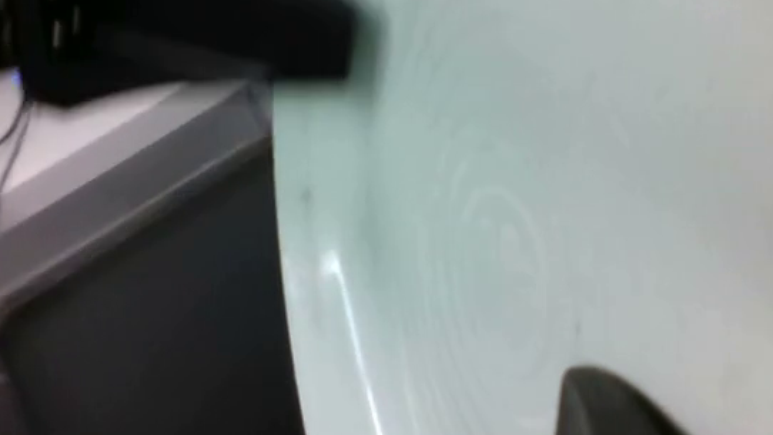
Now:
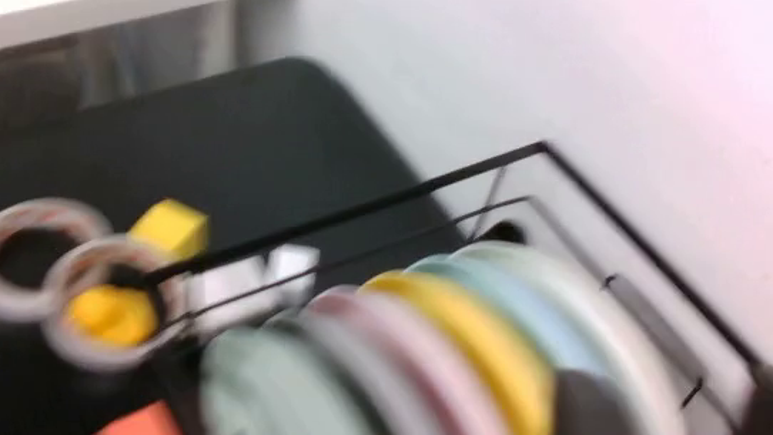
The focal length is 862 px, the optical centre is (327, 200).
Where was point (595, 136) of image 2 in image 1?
out of view
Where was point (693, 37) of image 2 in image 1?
out of view
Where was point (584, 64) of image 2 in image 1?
out of view
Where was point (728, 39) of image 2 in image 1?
out of view
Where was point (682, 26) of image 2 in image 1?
out of view
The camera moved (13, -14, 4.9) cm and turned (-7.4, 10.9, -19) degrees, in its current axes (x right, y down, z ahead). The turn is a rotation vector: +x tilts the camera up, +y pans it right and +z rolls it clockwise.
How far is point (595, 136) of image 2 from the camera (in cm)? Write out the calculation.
In image 1: out of view, so can't triangulate
Estimated depth ~ 55.1 cm
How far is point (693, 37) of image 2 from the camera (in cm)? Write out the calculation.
In image 1: out of view, so can't triangulate
Estimated depth ~ 45.4 cm
